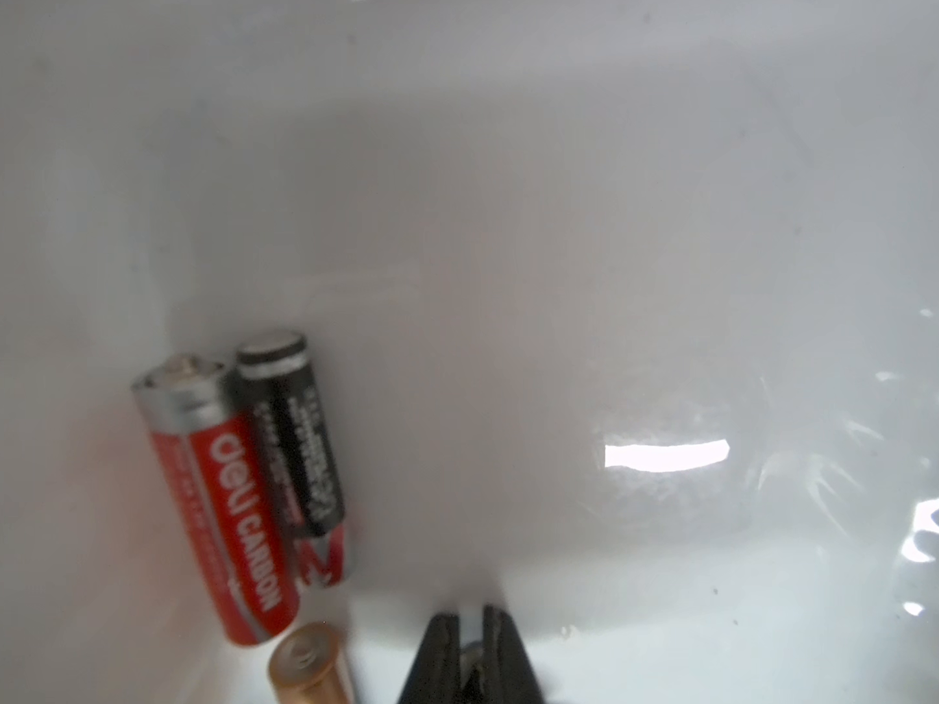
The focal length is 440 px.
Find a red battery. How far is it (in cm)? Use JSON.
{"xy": [189, 400], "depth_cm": 6.4}
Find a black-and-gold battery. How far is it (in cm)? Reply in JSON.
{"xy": [310, 682], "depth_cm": 8.4}
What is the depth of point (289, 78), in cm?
5.6
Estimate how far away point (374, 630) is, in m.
0.094
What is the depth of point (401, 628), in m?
0.094
